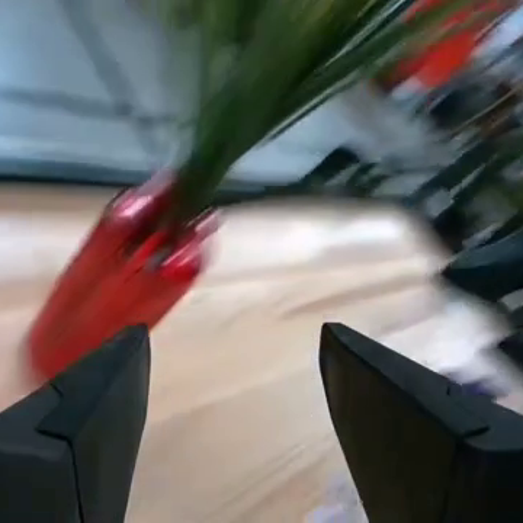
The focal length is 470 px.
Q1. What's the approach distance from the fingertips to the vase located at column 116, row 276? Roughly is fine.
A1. 9 cm forward.

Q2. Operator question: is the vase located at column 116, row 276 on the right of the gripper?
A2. no

